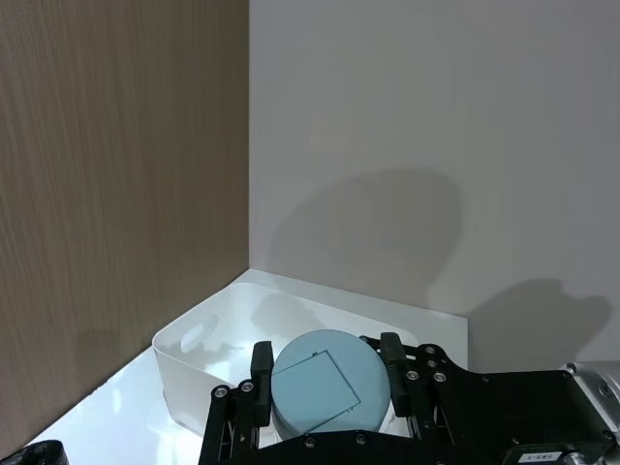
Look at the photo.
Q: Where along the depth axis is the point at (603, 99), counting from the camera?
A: The point at (603, 99) is at a depth of 22.9 inches.
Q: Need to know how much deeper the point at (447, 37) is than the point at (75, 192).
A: Taking the point at (75, 192) as the reference, the point at (447, 37) is farther away by 6.6 inches.
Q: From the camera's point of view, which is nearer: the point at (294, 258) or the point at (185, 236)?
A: Weighing the point at (294, 258) against the point at (185, 236) for camera distance, the nearer is the point at (185, 236).
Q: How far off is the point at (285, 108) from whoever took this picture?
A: By my estimate, the point at (285, 108) is 29.9 inches from the camera.
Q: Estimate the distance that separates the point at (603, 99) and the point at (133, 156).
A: The segment joining the point at (603, 99) and the point at (133, 156) has a length of 27.8 inches.
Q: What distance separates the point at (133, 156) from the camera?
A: By my estimate, the point at (133, 156) is 20.8 inches from the camera.
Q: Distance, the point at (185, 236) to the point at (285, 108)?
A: The straight-line distance between the point at (185, 236) and the point at (285, 108) is 12.5 inches.
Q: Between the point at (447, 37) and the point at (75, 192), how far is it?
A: The direct distance between the point at (75, 192) and the point at (447, 37) works out to 23.6 inches.
